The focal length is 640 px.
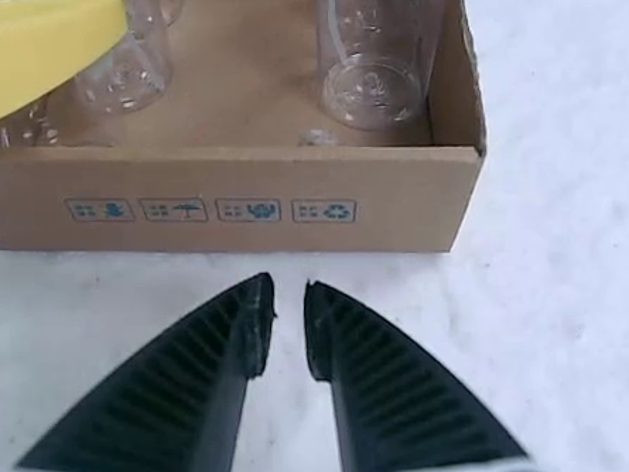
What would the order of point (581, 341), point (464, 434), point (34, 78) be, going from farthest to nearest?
point (581, 341) → point (34, 78) → point (464, 434)

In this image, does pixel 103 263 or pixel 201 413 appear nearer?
pixel 201 413

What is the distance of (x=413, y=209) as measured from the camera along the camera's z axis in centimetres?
19.4

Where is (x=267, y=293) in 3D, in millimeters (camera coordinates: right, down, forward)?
(-10, 12, 138)

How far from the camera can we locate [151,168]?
0.574ft

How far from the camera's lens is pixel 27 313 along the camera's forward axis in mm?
206

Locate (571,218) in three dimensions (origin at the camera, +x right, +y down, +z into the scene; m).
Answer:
(0.092, -0.006, 0.229)

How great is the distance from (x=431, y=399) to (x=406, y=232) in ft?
0.363

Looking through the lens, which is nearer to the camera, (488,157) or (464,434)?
(464,434)

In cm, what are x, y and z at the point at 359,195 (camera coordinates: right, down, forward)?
(1.3, -1.2, 18.7)

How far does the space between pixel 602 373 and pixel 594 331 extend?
14 mm

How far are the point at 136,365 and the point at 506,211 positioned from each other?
0.161 meters

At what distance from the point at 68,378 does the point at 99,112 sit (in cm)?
10.5

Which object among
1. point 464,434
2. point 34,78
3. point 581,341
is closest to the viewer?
point 464,434

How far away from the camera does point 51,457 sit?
85 mm

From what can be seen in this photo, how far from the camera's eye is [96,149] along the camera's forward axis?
0.173 m

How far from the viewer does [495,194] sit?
23.4cm

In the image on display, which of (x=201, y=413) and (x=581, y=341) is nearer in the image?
(x=201, y=413)

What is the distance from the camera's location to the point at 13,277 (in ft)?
0.697

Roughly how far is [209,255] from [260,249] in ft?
0.059

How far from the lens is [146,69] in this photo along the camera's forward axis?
0.803 ft

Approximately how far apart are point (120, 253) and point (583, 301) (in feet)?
0.509

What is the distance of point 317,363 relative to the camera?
0.129 meters
